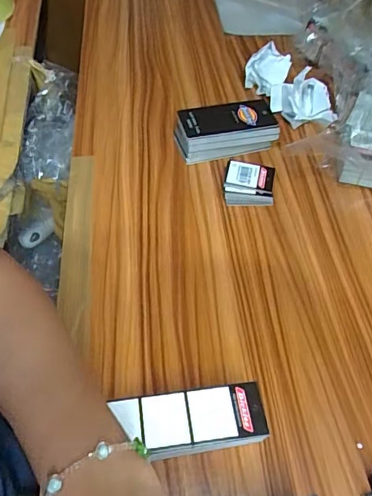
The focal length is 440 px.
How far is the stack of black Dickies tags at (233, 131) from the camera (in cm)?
50.8
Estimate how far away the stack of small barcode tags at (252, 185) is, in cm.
47.3
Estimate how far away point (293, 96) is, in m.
0.52
